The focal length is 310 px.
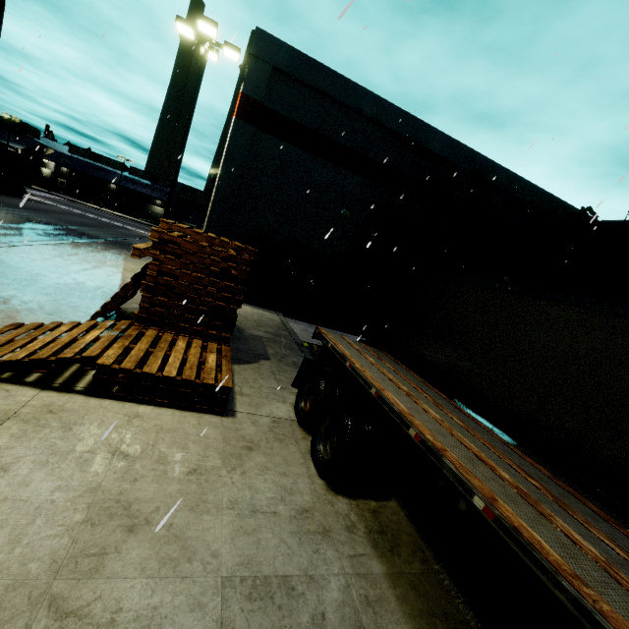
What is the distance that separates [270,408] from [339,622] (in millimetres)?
3508

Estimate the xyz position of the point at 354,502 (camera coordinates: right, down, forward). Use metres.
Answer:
(0.54, 2.53, 4.23)

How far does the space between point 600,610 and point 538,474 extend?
89.4 inches

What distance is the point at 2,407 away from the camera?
3.82m

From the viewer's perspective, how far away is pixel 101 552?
8.69ft

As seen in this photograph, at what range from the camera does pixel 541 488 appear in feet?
11.1

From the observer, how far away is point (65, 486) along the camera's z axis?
123 inches

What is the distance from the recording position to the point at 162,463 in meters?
3.81

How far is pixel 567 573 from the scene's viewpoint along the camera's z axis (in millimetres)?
2082

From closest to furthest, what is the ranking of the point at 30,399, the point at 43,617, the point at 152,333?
the point at 43,617 < the point at 30,399 < the point at 152,333

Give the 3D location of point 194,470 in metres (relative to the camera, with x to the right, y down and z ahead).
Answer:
(-1.48, 1.91, 3.87)

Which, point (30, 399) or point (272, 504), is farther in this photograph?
point (30, 399)

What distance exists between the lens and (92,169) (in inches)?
2598

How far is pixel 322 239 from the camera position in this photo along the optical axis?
50.9 feet

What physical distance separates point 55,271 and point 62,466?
9.13 metres

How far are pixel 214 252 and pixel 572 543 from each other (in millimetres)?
6486

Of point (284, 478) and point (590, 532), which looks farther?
point (284, 478)

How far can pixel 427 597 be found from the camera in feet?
10.6

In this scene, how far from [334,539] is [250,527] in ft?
3.20

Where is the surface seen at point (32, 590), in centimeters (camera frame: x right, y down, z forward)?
(-203, 199, 227)

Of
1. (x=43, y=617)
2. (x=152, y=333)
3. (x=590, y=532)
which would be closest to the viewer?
(x=43, y=617)

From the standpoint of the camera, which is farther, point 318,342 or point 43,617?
point 318,342

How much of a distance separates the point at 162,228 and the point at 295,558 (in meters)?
5.76
